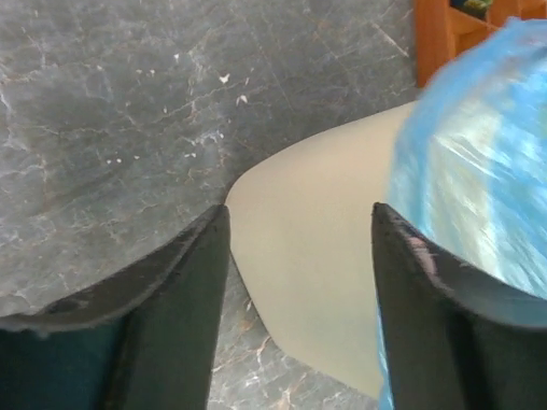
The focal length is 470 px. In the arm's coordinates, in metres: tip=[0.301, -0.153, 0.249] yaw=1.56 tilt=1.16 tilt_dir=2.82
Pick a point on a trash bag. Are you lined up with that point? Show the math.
Trash bag: at (536, 181)
Going straight down, the gripper lands at: (112, 226)
Error right in the image ≈ 0.093 m
Error up in the image ≈ 0.012 m
Image right, in the arm's axes = (cos(yaw), sin(yaw)) = (cos(1.56), sin(1.56)) = (0.011, 1.000)
Image up, in the arm's axes = (-sin(yaw), cos(yaw)) = (-1.000, 0.011)
Move = error right × image right + error up × image up = 0.093 × (0.011, 1.000) + 0.012 × (-1.000, 0.011) = (-0.011, 0.093) m
Goal = tip + move = (0.301, -0.153) + (-0.011, 0.093) = (0.290, -0.060) m
Length of the move = √((-0.011)² + 0.093²) = 0.094 m
Lined up (within 0.02 m)? 0.094 ≥ 0.02, so no
